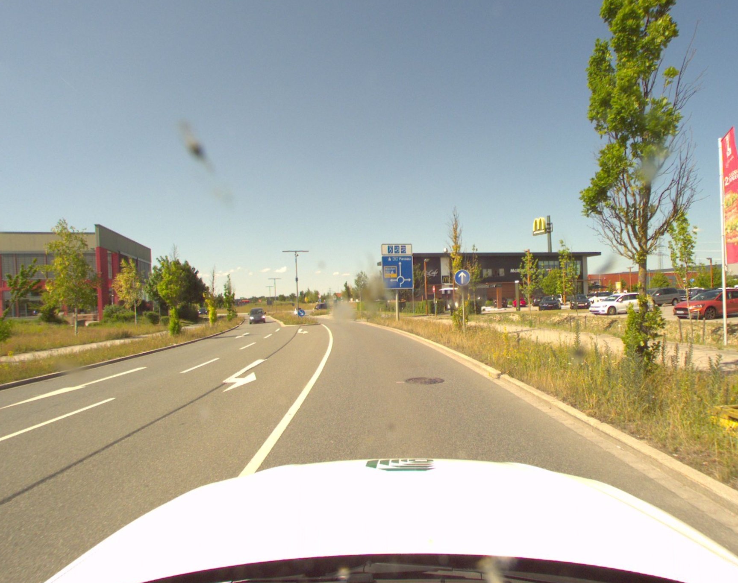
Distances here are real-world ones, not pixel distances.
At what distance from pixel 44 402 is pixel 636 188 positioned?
34.3ft

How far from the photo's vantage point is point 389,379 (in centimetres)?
838

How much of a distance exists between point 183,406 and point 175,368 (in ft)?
18.6

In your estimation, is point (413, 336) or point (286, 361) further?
point (413, 336)

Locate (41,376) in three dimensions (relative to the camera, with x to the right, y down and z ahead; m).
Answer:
(-8.53, 2.22, 11.36)

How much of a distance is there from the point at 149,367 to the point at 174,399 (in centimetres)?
611

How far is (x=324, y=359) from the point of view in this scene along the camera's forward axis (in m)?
11.9

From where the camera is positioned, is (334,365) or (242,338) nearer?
(334,365)

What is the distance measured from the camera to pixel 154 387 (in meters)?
8.67

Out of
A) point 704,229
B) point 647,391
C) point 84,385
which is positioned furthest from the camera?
point 84,385

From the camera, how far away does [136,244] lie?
6633 centimetres

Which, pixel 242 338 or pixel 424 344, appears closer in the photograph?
pixel 424 344

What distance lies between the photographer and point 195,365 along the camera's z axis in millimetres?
11945

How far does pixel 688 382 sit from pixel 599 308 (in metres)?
25.4

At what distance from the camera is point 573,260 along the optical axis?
2323 centimetres

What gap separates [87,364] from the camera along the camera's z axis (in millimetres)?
13445

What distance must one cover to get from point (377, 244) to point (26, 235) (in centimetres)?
4884

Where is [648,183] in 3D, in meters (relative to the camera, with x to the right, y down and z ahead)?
(4.19, -1.58, 5.98)

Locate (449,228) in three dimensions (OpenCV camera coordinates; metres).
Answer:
(3.42, -2.58, 17.21)

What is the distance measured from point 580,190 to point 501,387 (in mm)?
3460

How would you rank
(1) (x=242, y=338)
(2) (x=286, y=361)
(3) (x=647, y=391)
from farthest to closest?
(1) (x=242, y=338) → (2) (x=286, y=361) → (3) (x=647, y=391)

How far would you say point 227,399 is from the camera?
7076 mm

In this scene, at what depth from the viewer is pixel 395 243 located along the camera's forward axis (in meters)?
32.8
